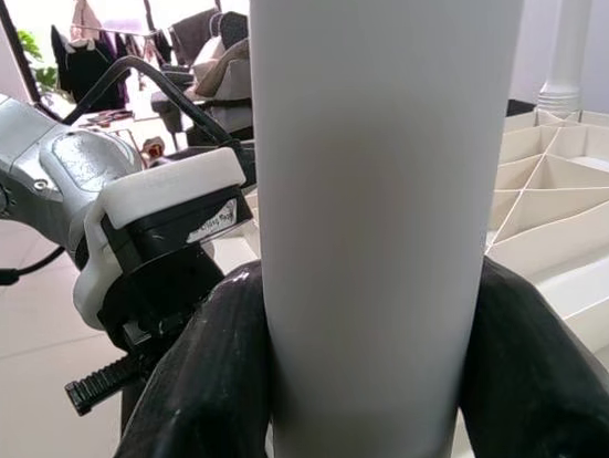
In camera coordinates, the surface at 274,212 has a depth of 6.3 centimetres.
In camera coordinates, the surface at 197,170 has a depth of 15.4 centimetres.
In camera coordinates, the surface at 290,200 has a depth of 6.1 centimetres.
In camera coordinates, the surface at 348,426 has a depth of 6.7 centimetres.
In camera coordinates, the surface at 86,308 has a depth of 18.9 centimetres.
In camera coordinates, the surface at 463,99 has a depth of 5.6 centimetres.
